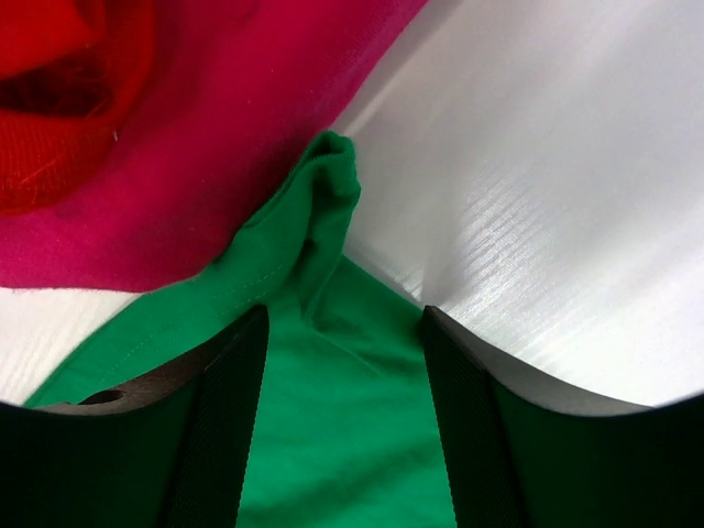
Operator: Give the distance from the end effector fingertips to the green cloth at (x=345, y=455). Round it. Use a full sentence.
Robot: The gap from the gripper tips to the green cloth at (x=345, y=455) is around 3 inches.
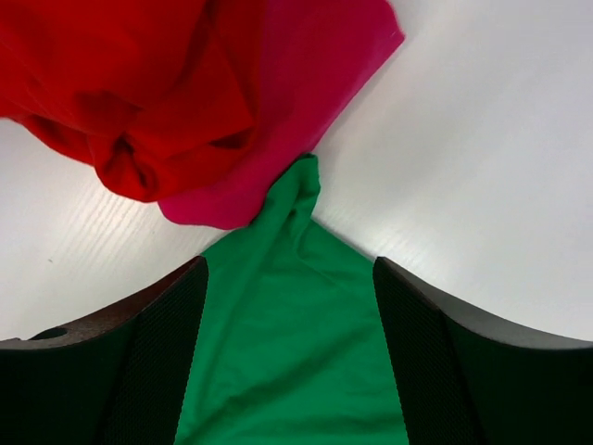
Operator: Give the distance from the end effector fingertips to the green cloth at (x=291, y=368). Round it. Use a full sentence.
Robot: The gap from the gripper tips to the green cloth at (x=291, y=368) is around 6 inches.
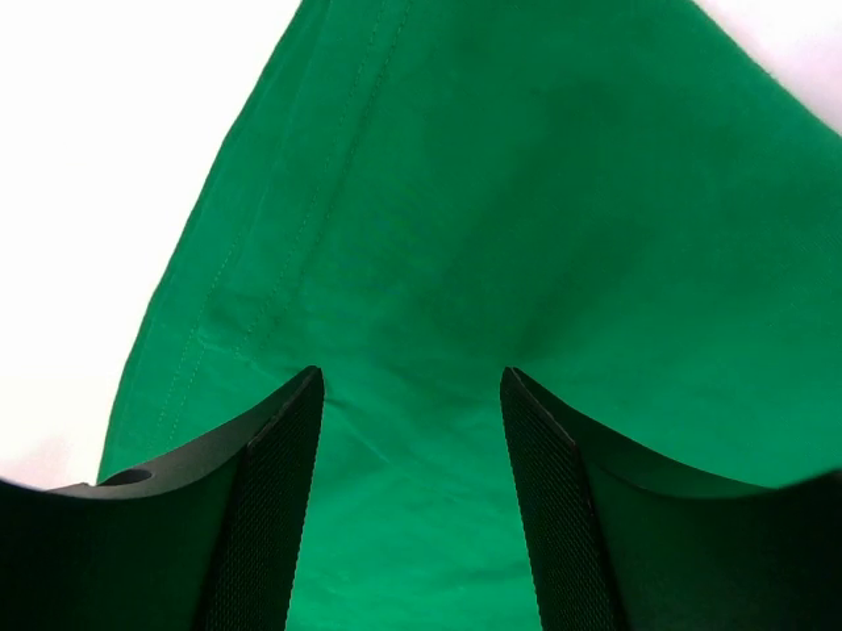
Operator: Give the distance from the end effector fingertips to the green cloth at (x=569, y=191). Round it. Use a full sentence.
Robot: The gap from the gripper tips to the green cloth at (x=569, y=191) is around 3 inches.
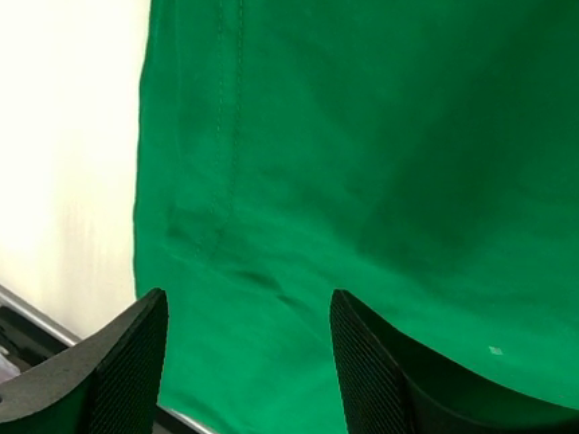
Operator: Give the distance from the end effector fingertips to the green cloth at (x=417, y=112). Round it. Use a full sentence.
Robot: The gap from the gripper tips to the green cloth at (x=417, y=112) is around 3 inches.
